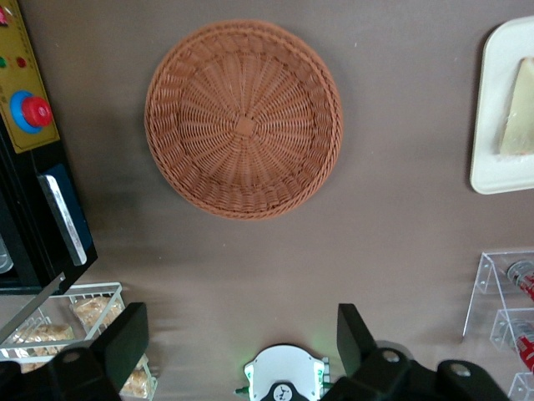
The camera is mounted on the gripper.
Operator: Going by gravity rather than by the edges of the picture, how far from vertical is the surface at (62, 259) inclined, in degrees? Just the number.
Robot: 6
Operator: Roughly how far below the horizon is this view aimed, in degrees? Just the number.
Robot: 65
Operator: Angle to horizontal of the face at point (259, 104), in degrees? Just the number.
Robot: 0
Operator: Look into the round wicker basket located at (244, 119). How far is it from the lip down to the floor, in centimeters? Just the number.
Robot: 5
